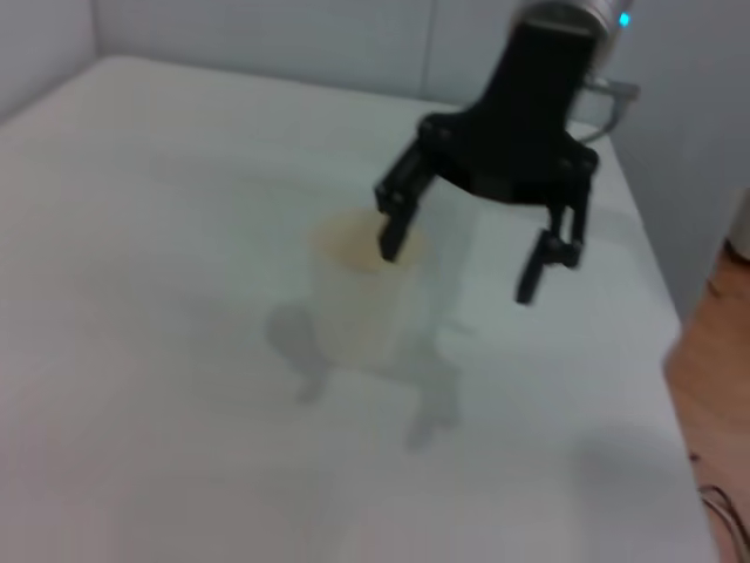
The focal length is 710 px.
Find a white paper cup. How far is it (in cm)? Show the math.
Pixel: (363, 305)
Opposite edges: (367, 210), (367, 367)
Apparent size = 367 - 210 = 157 px
Actual size: about 9.6 cm
Distance = focal length * actual size / apparent size = 710 * 9.6 / 157 = 43.4 cm
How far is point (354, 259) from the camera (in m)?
0.43
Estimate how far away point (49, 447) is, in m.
0.36
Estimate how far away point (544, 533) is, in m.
0.35
